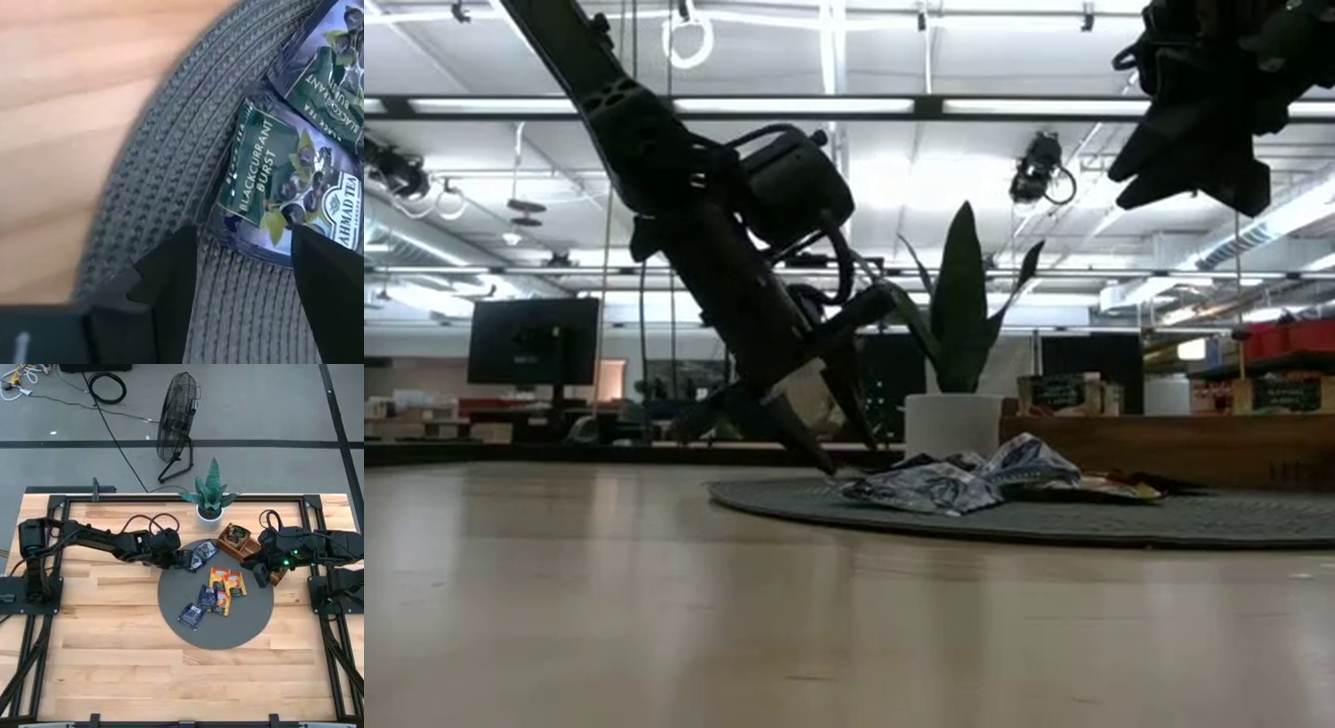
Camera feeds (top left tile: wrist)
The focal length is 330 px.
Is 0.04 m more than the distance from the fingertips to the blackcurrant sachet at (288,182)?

Yes.

